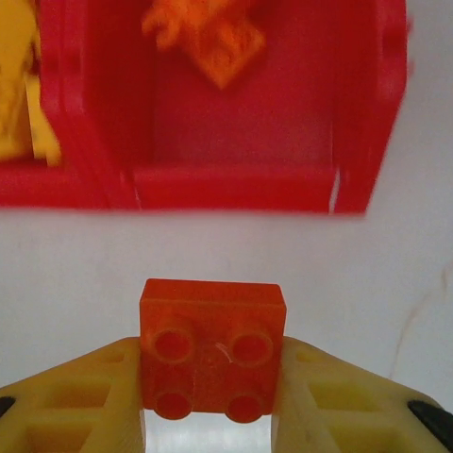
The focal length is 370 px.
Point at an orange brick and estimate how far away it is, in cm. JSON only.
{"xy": [212, 326], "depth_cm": 8.0}
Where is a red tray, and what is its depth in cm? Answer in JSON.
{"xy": [235, 190], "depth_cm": 16.5}
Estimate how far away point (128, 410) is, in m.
0.062
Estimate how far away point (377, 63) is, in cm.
11.9
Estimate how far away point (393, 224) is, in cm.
19.0
